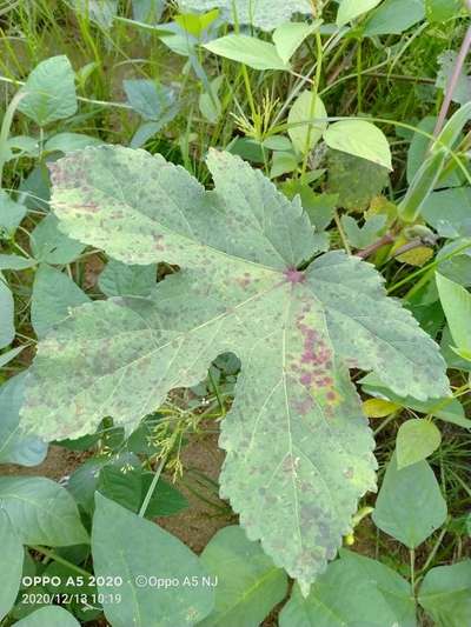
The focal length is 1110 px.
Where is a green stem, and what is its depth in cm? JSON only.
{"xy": [313, 98], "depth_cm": 92.1}
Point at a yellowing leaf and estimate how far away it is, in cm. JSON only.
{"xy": [416, 441], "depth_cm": 84.2}
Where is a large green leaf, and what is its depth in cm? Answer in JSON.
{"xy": [236, 320], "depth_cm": 80.5}
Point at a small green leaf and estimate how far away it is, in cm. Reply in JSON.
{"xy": [410, 504], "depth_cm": 84.1}
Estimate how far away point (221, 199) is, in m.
0.831
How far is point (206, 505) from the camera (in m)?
0.977
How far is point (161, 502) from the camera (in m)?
0.876
